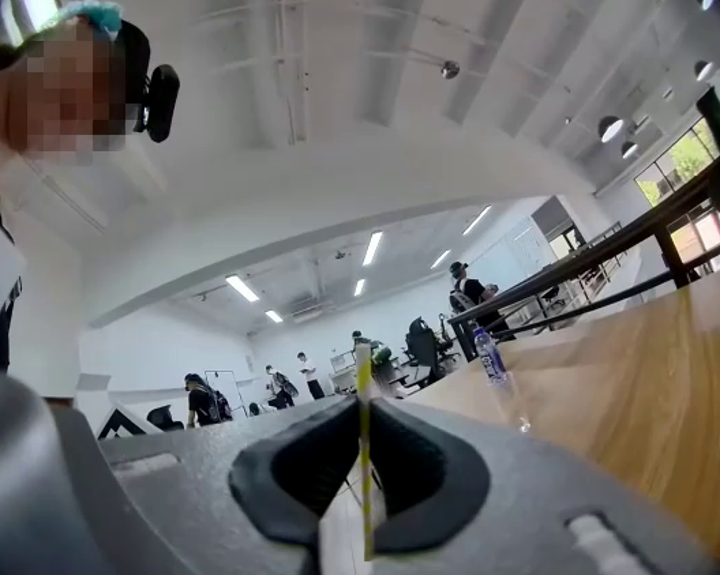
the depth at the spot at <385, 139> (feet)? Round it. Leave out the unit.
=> 8
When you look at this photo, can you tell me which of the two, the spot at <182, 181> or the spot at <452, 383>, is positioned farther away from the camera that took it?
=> spot at <182, 181>
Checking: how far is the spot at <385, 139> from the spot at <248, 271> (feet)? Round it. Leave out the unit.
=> 11
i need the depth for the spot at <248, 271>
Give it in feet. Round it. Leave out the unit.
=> 13
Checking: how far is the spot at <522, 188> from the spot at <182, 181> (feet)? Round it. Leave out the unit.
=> 16
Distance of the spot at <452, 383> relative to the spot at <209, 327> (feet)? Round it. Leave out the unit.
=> 18
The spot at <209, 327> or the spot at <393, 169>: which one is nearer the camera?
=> spot at <393, 169>
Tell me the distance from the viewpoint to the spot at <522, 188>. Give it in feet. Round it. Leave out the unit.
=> 9
